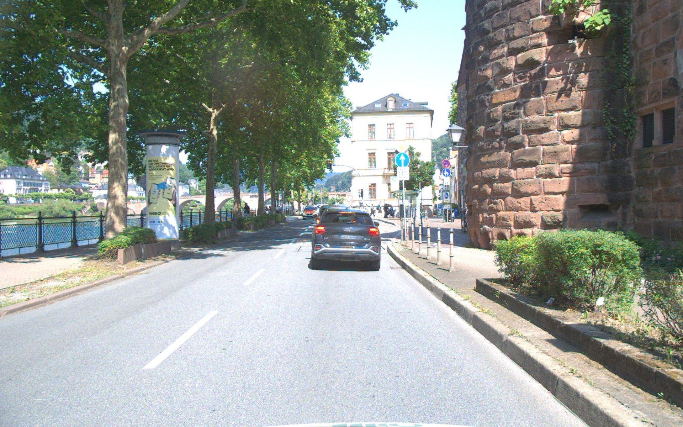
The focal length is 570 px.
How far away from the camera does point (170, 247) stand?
784 inches

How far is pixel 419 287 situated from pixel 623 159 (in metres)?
7.12

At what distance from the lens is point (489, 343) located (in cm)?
675

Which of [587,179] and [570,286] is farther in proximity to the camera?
[587,179]

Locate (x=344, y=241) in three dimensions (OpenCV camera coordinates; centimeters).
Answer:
(-6, 73, 1398)

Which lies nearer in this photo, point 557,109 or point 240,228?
point 557,109

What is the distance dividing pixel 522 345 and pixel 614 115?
1113cm

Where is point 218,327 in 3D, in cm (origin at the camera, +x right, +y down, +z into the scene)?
(-166, 145, 739)

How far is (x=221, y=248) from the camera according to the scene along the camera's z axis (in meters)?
22.9

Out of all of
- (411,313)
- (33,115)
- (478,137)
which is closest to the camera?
(411,313)

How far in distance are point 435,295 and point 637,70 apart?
29.0ft

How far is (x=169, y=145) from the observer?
2167 centimetres

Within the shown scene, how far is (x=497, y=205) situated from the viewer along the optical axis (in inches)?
670

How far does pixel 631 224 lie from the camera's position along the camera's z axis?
49.0 feet

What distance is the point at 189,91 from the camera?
29.3m

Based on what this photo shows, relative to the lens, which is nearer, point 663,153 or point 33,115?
point 663,153

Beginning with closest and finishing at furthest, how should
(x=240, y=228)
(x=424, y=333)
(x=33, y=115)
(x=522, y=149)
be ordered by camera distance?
1. (x=424, y=333)
2. (x=522, y=149)
3. (x=33, y=115)
4. (x=240, y=228)

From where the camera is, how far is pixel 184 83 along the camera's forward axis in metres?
27.7

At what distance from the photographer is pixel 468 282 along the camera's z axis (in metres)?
10.5

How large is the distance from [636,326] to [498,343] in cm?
158

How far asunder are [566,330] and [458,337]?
1.38 metres

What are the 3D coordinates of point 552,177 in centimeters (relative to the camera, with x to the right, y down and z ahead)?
(555, -84, 1550)

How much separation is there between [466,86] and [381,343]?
14.1 metres
